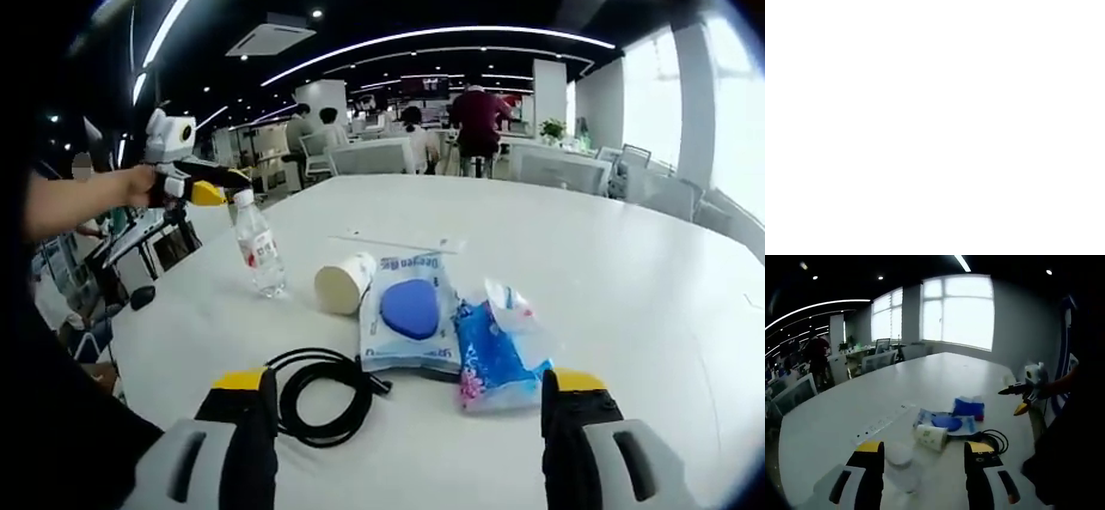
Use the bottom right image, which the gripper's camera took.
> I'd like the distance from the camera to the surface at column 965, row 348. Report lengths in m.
From the lens, the surface at column 965, row 348 is about 2.111 meters away.
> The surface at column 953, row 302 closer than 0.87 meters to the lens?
No
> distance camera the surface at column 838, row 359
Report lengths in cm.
The range from the camera to the surface at column 838, row 359 is 208.3 centimeters.
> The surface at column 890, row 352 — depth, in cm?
The surface at column 890, row 352 sits 102.5 centimeters from the camera.
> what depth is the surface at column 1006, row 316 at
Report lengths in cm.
The surface at column 1006, row 316 has a depth from the camera of 135.4 centimeters.
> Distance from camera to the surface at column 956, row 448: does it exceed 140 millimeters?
Yes
